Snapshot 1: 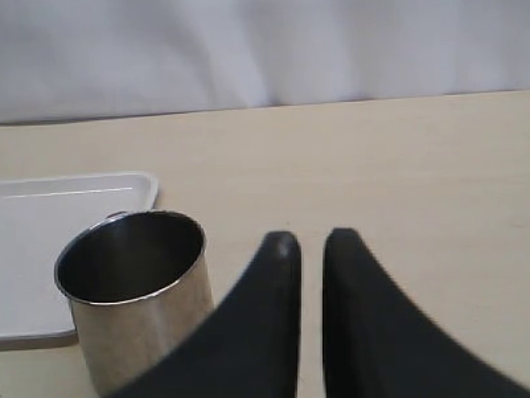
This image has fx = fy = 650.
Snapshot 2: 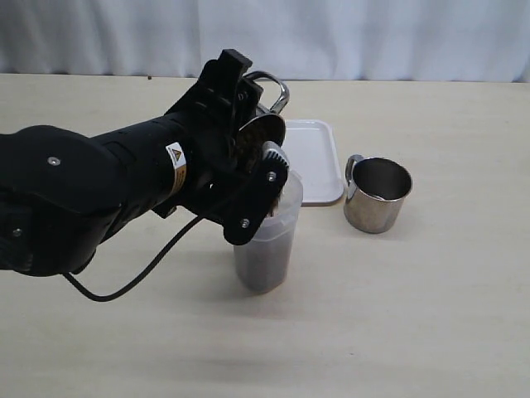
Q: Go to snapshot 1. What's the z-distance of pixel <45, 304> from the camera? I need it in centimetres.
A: 46.7cm
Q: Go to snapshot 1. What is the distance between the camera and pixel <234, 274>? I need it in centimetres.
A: 47.3cm
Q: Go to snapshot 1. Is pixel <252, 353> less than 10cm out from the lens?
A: yes
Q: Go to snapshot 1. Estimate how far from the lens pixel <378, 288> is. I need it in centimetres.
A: 9.4cm
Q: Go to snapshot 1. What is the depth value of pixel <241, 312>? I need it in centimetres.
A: 8.7cm
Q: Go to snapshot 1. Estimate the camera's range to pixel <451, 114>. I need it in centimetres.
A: 65.3cm
